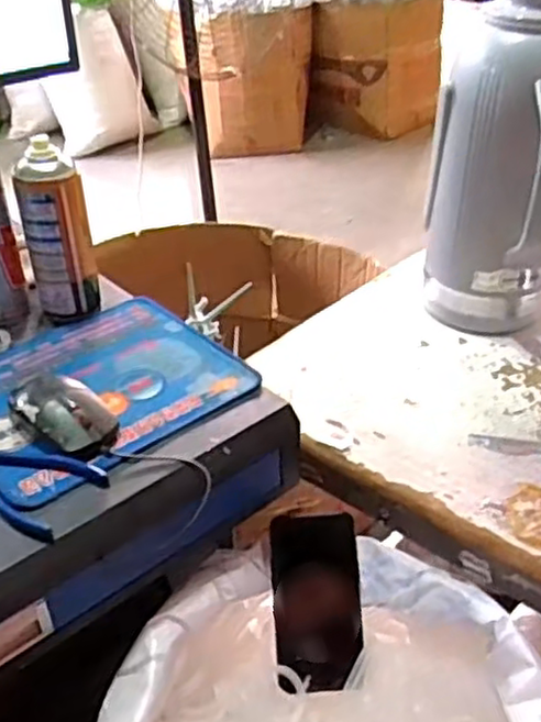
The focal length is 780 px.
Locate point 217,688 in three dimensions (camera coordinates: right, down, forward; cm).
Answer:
(-5.0, 30.9, 72.3)

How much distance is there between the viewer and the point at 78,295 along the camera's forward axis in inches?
32.39

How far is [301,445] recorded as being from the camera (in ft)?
2.55

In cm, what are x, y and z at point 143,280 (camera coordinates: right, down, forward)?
(-24.4, -15.4, 151.9)

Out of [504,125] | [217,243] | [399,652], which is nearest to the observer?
[399,652]

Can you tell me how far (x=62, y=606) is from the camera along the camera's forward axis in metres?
0.61

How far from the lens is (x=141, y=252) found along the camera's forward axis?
4.964 feet

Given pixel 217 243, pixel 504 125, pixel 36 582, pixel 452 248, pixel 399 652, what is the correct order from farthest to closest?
1. pixel 217 243
2. pixel 452 248
3. pixel 504 125
4. pixel 399 652
5. pixel 36 582

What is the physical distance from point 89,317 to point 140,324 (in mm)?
57

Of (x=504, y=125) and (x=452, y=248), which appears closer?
(x=504, y=125)

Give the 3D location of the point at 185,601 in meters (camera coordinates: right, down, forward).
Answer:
(-0.077, 0.217, 0.695)

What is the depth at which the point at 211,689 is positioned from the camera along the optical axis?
71.8 centimetres

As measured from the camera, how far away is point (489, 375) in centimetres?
88.4

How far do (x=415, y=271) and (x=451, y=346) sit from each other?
0.559 ft

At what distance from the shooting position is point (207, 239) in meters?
1.57

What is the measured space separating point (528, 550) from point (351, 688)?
211 mm

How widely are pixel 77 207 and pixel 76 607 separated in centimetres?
38.7

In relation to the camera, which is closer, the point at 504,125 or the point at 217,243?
the point at 504,125

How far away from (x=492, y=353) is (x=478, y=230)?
0.15 m

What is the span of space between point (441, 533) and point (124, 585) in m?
0.28

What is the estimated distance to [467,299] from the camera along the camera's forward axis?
0.95 meters

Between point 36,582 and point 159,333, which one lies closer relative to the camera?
point 36,582

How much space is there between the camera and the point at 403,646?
2.350 feet
